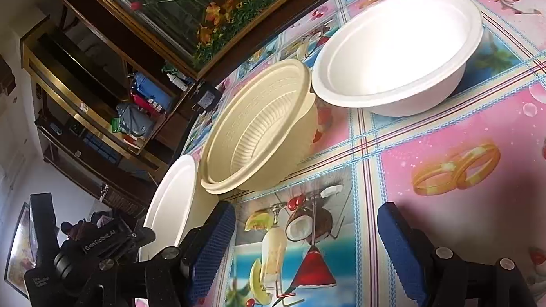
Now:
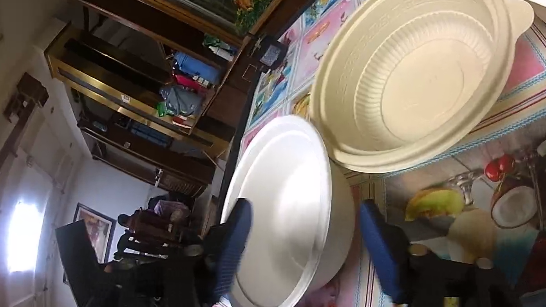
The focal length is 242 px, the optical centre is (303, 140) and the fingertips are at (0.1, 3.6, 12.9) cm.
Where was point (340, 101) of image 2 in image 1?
[223, 150]
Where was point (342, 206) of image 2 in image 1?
[200, 218]
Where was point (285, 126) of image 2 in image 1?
[188, 161]
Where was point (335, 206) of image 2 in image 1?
[193, 218]
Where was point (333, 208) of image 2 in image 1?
[190, 219]
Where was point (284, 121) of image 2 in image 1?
[187, 158]
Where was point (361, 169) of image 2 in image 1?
[211, 191]
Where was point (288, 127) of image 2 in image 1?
[187, 163]
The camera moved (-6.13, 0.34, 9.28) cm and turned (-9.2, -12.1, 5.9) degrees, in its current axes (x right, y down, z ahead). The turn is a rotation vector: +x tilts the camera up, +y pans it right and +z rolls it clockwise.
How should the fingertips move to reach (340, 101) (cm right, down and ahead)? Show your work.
Match in image 1: (223, 150)
Lens distortion: too large to triangulate
Estimated depth ~ 17.6 cm
Right of the camera = (x - centre x) * depth / focal length = (340 - 303) * 17.6 / 242 = 2.7 cm
Down from the camera = (y - centre y) * depth / focal length = (101 - 140) * 17.6 / 242 = -2.8 cm
Offset = (right, down, depth) - fingertips = (2.7, -2.8, 17.6) - (0.1, 3.6, 12.9) = (2.6, -6.4, 4.7) cm
Is that point where the fingertips would close? no
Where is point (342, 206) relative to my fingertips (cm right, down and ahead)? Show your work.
Match in image 1: (200, 218)
Lens distortion: too large to triangulate
Estimated depth ~ 11.9 cm
Right of the camera = (x - centre x) * depth / focal length = (342 - 303) * 11.9 / 242 = 1.9 cm
Down from the camera = (y - centre y) * depth / focal length = (206 - 140) * 11.9 / 242 = 3.2 cm
Offset = (right, down, depth) - fingertips = (1.9, 3.2, 11.9) - (0.1, 3.6, 12.9) = (1.8, -0.4, -1.0) cm
Is that point where the fingertips would close? yes
